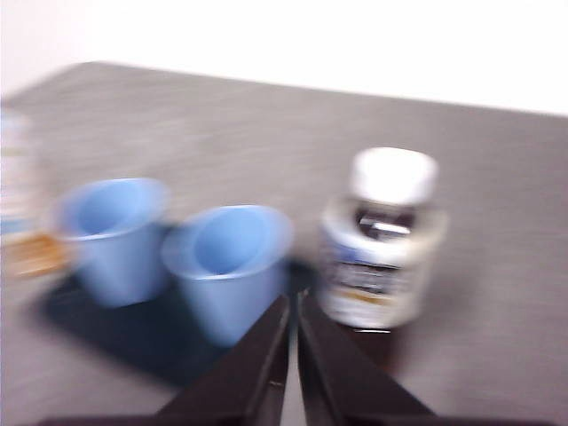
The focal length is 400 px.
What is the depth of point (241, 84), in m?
0.816
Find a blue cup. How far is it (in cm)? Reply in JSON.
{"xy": [225, 255], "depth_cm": 37.4}
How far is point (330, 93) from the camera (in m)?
0.758
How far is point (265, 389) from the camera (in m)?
0.080
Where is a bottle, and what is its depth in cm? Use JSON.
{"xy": [383, 230], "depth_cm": 22.0}
